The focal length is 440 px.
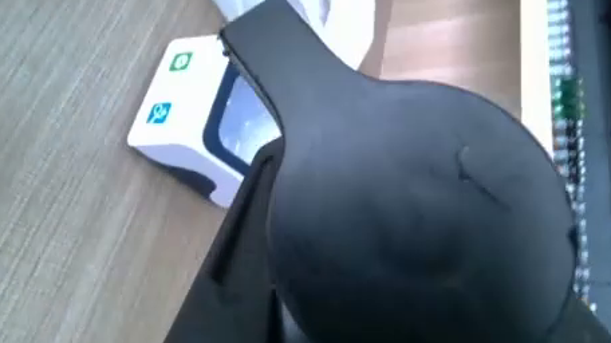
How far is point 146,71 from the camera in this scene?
0.325m

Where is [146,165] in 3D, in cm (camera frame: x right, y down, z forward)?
(-11.6, -0.4, 32.4)

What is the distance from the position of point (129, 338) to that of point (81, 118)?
0.505 ft

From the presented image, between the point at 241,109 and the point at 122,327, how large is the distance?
17.4 cm

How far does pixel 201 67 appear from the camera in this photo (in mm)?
313

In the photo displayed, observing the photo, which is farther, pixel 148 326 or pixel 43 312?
pixel 148 326

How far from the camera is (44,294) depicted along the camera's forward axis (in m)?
0.259

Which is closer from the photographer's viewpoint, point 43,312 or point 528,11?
point 43,312

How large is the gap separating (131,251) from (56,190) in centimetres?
6.9

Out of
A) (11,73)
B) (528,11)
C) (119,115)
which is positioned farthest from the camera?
(528,11)

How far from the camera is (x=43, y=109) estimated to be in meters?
0.260

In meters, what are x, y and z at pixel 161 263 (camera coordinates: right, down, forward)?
(-0.108, 0.069, 0.334)

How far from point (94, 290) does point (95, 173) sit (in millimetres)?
75

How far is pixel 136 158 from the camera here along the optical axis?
31.6cm

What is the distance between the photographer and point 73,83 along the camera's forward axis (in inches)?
10.83

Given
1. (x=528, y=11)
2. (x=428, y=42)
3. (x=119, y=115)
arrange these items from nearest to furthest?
1. (x=119, y=115)
2. (x=528, y=11)
3. (x=428, y=42)

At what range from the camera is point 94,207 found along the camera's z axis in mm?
287

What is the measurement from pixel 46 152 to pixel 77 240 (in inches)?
2.26

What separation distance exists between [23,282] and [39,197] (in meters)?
0.048

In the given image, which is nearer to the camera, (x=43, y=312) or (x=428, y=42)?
(x=43, y=312)

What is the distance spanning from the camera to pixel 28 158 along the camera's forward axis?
252 mm

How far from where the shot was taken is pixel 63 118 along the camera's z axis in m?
0.270

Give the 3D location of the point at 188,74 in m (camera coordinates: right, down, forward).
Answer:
(-0.083, -0.069, 0.314)
